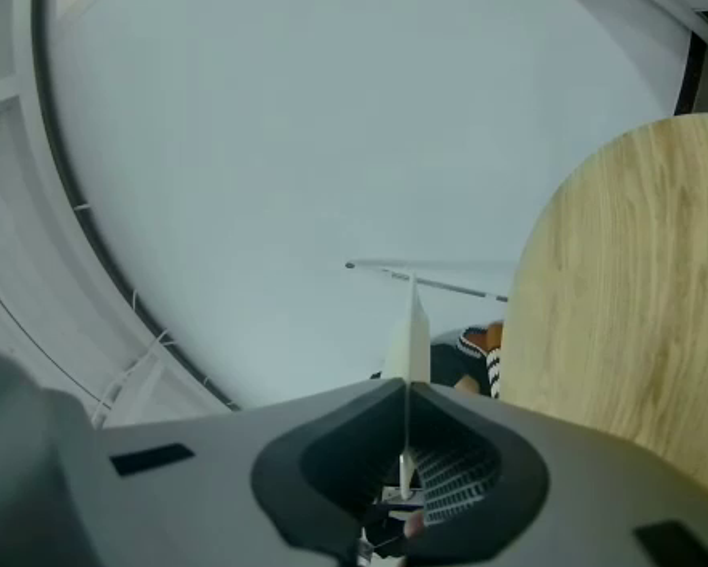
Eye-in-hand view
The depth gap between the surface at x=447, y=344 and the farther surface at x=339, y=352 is 9.2 inches.
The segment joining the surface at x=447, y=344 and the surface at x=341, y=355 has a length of 23.2 inches.
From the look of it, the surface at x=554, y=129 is 16.6 inches from the camera.
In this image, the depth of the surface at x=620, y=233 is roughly 5.7 inches.
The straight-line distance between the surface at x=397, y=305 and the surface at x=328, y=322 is 14.0 inches.
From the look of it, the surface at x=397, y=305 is 39.4 inches from the camera.
